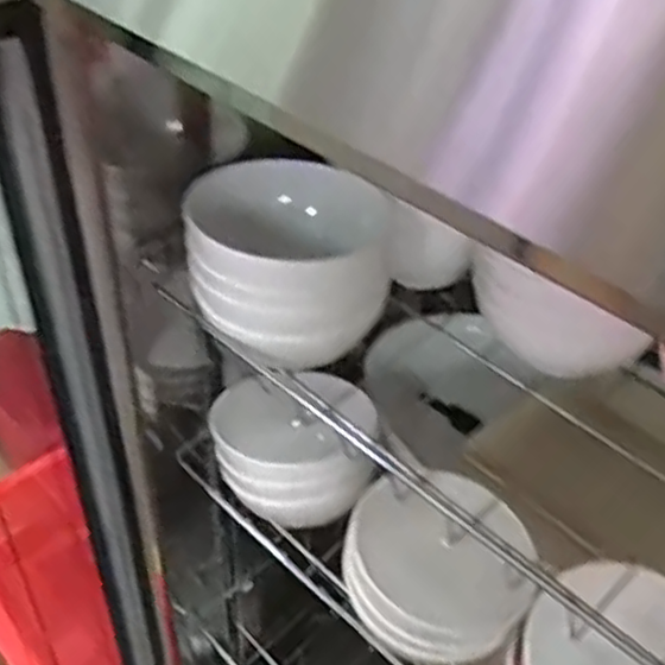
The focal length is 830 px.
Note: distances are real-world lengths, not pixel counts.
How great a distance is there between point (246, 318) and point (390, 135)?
326 mm

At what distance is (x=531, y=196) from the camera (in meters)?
0.733

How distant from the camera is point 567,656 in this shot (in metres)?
0.498

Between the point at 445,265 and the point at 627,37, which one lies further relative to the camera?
the point at 627,37

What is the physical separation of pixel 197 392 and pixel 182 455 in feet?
0.210

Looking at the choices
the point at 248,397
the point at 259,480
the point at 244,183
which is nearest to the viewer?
the point at 244,183

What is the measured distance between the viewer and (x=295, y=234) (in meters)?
0.506

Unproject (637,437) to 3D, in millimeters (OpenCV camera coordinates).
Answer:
(256, 89, 706)

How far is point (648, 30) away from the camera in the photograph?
2.193 ft

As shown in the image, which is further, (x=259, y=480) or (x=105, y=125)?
(x=259, y=480)

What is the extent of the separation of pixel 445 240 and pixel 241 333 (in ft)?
0.485

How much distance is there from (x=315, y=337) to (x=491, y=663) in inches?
9.61

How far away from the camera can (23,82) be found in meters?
0.390

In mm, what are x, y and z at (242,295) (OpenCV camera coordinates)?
(-51, -21, 466)

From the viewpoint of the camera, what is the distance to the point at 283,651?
1020mm

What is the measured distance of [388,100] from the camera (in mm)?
731

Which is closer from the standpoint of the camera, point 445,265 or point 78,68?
point 78,68

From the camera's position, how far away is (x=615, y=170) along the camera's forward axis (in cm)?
73.7

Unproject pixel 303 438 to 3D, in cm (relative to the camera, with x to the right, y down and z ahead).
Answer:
(-2.3, 8.2, 64.0)

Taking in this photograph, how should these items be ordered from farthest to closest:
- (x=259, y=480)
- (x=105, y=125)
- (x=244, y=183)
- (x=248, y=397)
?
(x=248, y=397) → (x=259, y=480) → (x=244, y=183) → (x=105, y=125)

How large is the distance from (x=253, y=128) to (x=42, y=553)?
89.6cm

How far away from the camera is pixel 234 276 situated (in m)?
0.461

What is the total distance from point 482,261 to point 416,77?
0.897 ft
